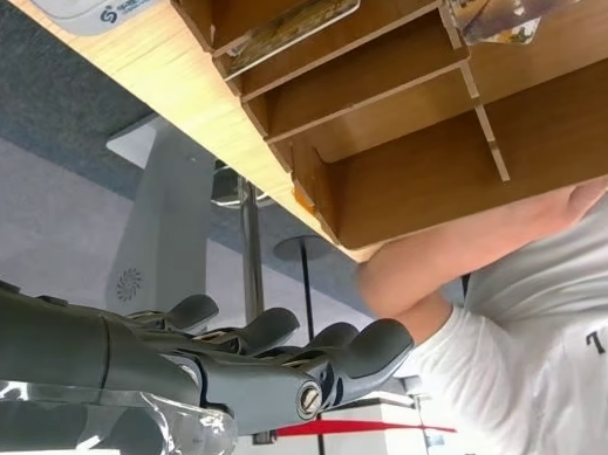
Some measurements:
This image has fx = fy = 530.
Tell me the distance between the camera and the surface at column 568, row 256.
Answer: about 0.83 meters
What distance is there between the surface at column 479, row 441 and the surface at column 521, row 438?
Answer: about 0.06 meters
What's the camera's distance to the surface at column 479, row 441?
Answer: about 0.81 meters
the depth at the surface at column 580, row 250?
Answer: about 0.83 meters
Say the depth of the surface at column 490, row 277.
Answer: about 0.90 meters
So how far away from us is the surface at column 521, row 438 in this picture?
Answer: about 0.80 meters
